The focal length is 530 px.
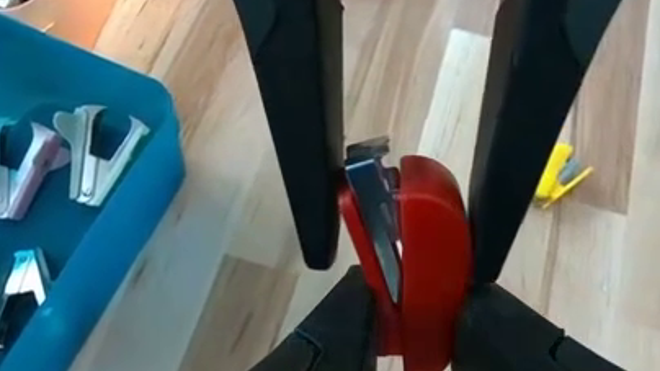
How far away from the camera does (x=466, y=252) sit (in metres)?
0.088

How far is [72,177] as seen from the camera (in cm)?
30.4

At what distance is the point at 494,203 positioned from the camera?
8.6 cm

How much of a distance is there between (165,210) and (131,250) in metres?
0.031

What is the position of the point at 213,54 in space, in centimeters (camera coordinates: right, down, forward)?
(-7.6, -8.5, 35.5)

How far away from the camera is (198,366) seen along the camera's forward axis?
277mm

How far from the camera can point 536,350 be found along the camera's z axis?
0.221 ft

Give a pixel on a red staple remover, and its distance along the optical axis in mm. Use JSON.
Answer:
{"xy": [412, 263], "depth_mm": 90}

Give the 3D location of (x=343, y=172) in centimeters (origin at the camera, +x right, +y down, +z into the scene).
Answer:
(0.3, -0.2, 9.6)

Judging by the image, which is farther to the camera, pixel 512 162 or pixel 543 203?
pixel 543 203

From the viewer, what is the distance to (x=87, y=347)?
0.925 feet

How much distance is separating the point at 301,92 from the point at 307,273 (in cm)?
22.0

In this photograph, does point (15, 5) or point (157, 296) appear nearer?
point (157, 296)

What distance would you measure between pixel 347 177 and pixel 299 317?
211mm

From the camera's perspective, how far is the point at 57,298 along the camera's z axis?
0.238 meters

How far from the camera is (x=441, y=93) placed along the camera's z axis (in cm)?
34.5

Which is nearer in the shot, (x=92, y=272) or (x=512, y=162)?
(x=512, y=162)

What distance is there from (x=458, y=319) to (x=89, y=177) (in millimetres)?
270
